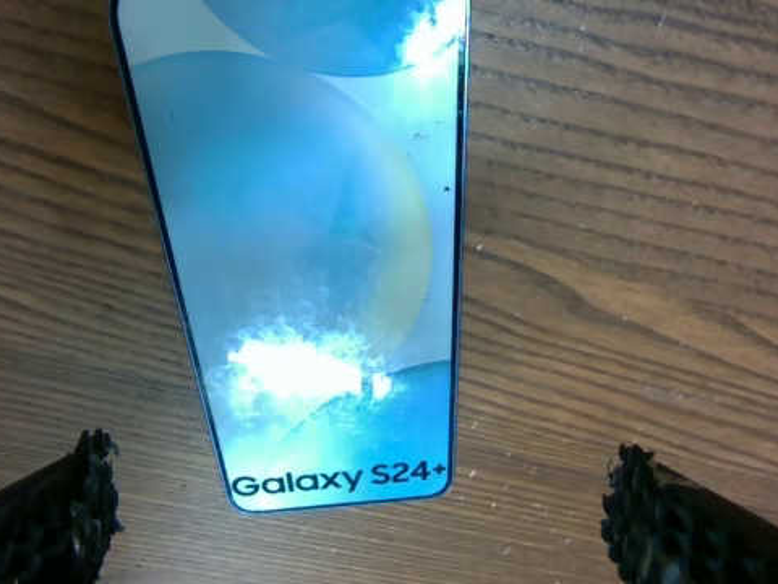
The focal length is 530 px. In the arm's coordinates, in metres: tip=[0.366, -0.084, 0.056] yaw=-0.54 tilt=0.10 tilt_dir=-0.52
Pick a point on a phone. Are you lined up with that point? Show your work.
Phone: pixel (297, 94)
Where the gripper would land: (346, 327)
Error right in the image ≈ -0.010 m
Error up in the image ≈ 0.060 m
Image right, in the arm's axes = (cos(yaw), sin(yaw)) = (cos(-0.54), sin(-0.54)) = (0.858, -0.514)
Image up, in the arm's axes = (-sin(yaw), cos(yaw)) = (0.514, 0.858)
Move = error right × image right + error up × image up = -0.010 × (0.858, -0.514) + 0.060 × (0.514, 0.858) = (0.022, 0.057) m
Target = tip + move = (0.366, -0.084) + (0.022, 0.057) = (0.388, -0.027) m
Distance to move = √(0.022² + 0.057²) = 0.061 m
Lined up (within 0.02 m)? 0.061 ≥ 0.02, so no
